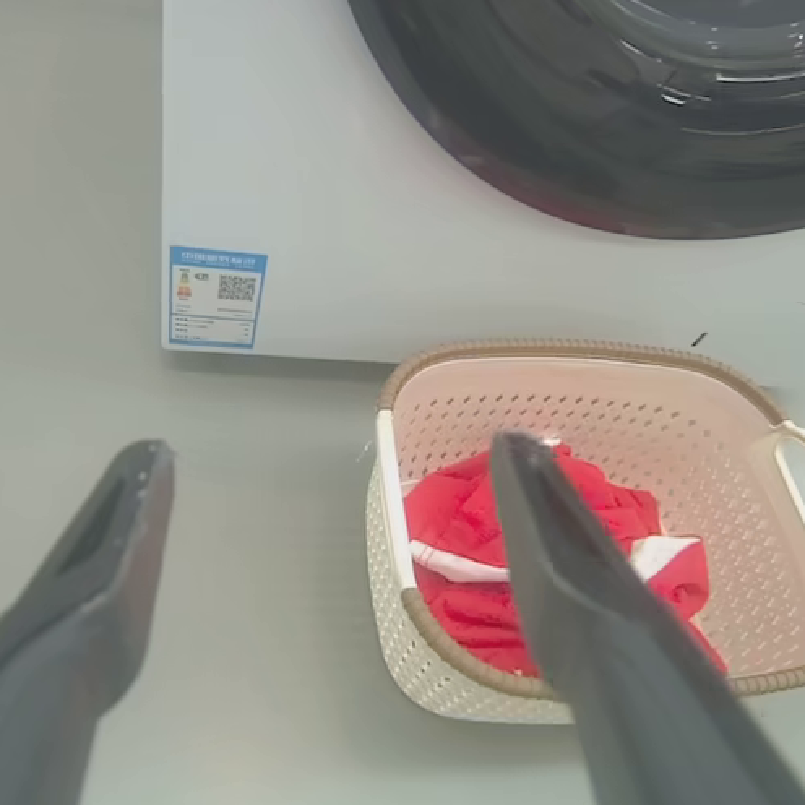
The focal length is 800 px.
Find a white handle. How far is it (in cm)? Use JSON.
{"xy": [796, 434], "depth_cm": 52.5}
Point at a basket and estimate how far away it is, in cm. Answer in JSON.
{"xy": [651, 413], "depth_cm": 58.8}
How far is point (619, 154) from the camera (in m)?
0.442
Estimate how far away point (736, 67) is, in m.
0.424
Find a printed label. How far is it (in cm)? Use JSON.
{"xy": [219, 279], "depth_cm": 56.5}
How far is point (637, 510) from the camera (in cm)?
61.3
